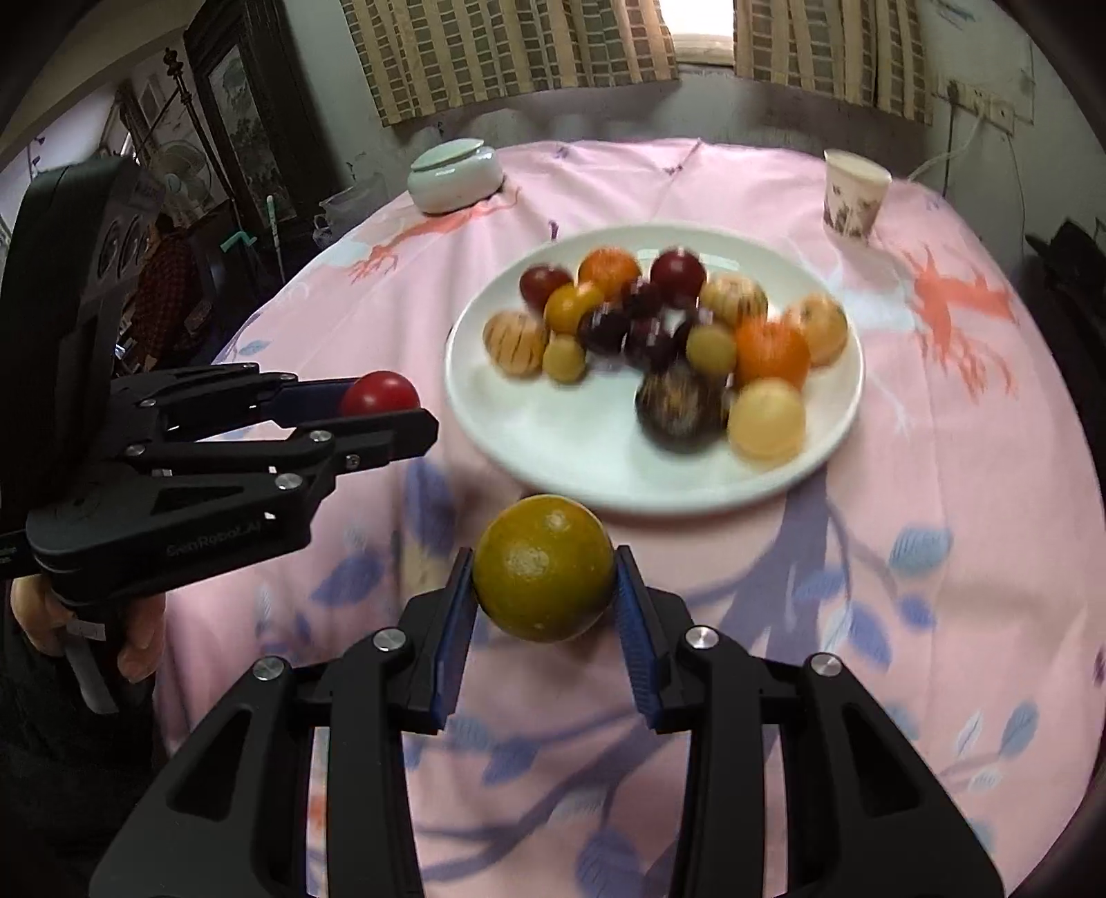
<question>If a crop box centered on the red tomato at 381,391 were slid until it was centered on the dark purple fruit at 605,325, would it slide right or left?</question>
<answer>right</answer>
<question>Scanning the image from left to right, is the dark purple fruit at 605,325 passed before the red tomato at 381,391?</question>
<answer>no</answer>
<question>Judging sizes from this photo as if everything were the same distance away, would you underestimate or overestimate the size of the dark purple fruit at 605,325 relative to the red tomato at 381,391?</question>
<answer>underestimate</answer>
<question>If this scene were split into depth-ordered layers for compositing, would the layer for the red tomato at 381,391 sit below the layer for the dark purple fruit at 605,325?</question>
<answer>no</answer>
